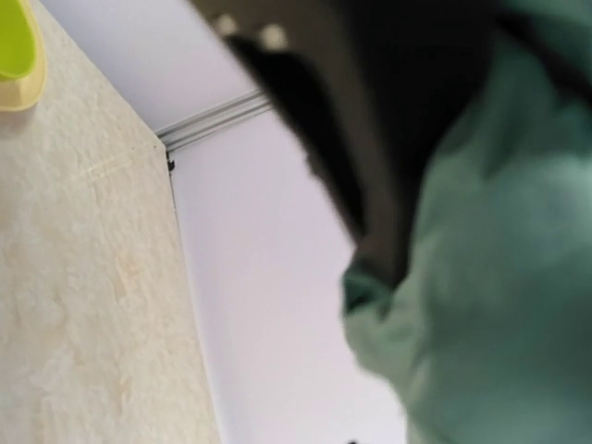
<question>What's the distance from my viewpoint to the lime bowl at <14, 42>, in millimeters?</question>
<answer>357mm, roughly.</answer>
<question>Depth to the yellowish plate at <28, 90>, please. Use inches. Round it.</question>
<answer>Somewhere near 16in.</answer>
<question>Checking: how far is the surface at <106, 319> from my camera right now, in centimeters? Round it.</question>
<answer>Somewhere near 44cm.</answer>
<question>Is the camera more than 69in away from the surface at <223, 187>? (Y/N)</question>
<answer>N.</answer>
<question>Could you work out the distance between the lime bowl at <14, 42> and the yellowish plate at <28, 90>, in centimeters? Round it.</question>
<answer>About 5cm, straight-line.</answer>
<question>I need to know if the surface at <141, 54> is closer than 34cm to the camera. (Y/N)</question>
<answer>N.</answer>
